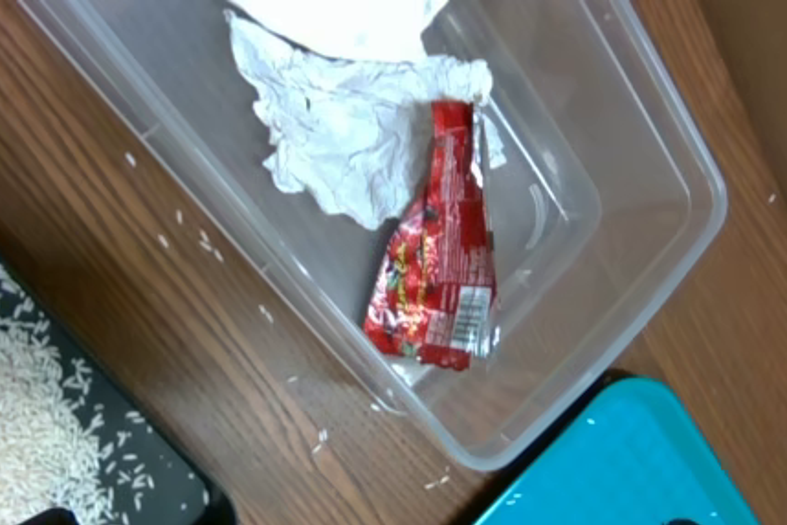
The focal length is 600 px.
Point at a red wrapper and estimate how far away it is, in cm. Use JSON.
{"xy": [428, 320], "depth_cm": 31.4}
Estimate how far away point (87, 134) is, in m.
0.275
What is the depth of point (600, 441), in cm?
39.0
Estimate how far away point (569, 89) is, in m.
0.311
